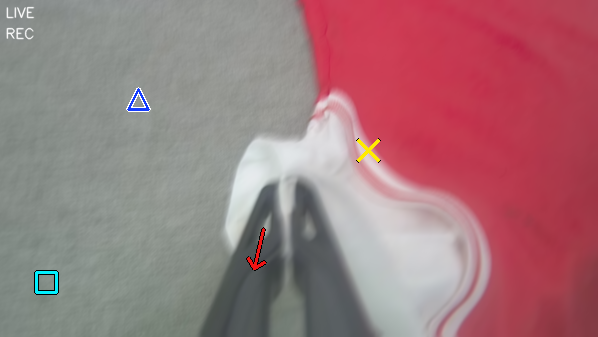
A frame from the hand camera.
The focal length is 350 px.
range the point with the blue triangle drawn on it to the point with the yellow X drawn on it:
114 millimeters
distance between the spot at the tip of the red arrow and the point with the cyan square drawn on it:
110 millimeters
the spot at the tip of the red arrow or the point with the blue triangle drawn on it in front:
The spot at the tip of the red arrow
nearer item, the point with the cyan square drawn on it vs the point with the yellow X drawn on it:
The point with the cyan square drawn on it
